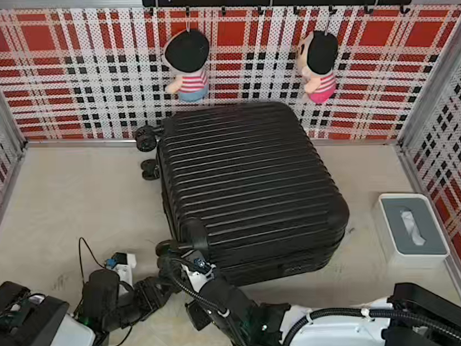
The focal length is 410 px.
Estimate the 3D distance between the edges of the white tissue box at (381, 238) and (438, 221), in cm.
16.0
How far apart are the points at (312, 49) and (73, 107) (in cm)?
67.9
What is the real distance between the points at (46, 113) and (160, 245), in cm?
64.0
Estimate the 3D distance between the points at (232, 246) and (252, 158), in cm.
22.4
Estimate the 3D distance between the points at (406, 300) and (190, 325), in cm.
40.4
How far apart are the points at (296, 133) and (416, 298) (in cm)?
56.0
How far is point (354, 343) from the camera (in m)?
0.514
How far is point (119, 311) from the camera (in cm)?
78.6
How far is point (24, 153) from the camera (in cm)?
124.0
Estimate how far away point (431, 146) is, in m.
1.165
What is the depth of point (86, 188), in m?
1.125
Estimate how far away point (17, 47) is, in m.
1.033
